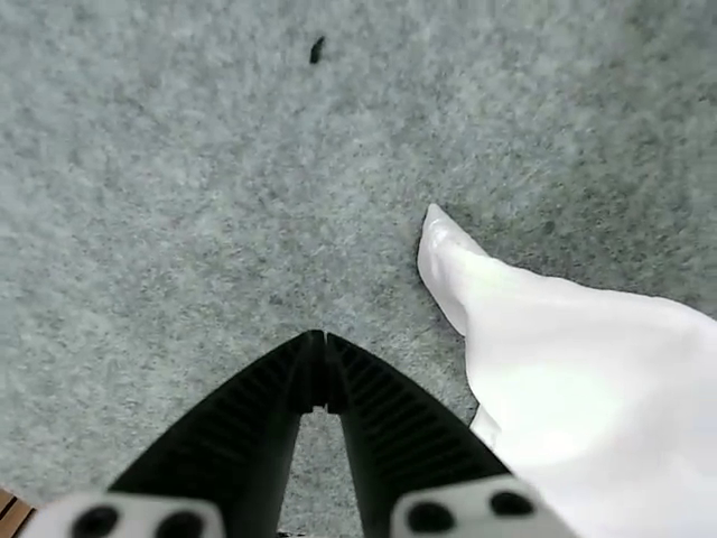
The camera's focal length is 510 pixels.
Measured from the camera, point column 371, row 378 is 11.4 cm away.
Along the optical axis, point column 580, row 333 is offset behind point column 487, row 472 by 7.8 cm.
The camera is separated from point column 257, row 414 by 10.0 cm.
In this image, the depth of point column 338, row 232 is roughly 15.8 cm.
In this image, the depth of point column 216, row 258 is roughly 16.2 cm.
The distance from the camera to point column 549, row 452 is 18.9 cm.
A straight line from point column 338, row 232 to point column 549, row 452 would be 11.5 cm long.
